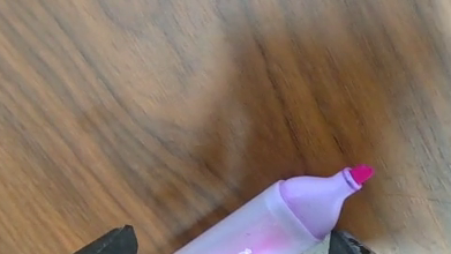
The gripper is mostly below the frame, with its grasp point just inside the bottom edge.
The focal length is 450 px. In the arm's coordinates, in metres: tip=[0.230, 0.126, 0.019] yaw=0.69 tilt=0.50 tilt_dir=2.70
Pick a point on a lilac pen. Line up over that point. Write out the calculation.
Lilac pen: at (290, 218)
Where the gripper would land: (230, 241)
Error right in the picture ≈ 0.019 m
Error up in the picture ≈ 0.013 m
Picture right, in the arm's axes = (cos(yaw), sin(yaw)) = (cos(0.69), sin(0.69)) = (0.771, 0.637)
Picture up, in the arm's axes = (-sin(yaw), cos(yaw)) = (-0.637, 0.771)
Move = error right · picture right + error up · picture up = 0.019 · (0.771, 0.637) + 0.013 · (-0.637, 0.771) = (0.006, 0.022) m
Target = tip + move = (0.230, 0.126) + (0.006, 0.022) = (0.236, 0.148) m
Length of the move = √(0.006² + 0.022²) = 0.023 m
Lined up to begin with (within 0.02 m)? 0.023 ≥ 0.02, so no
